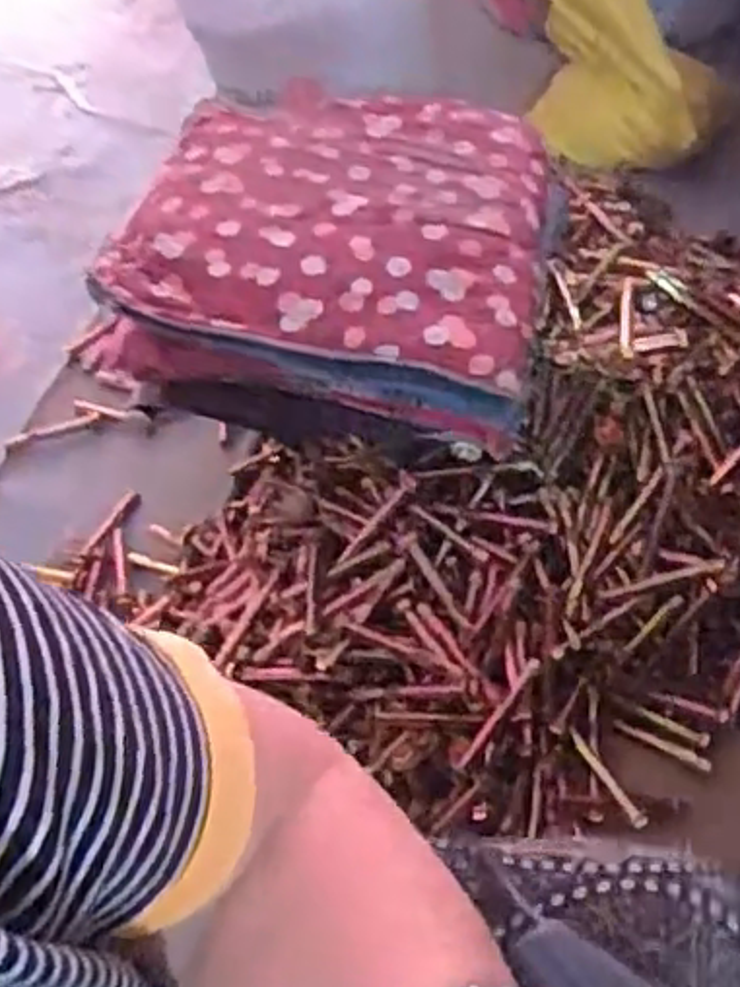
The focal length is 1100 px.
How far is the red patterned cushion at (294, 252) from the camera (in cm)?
91.0
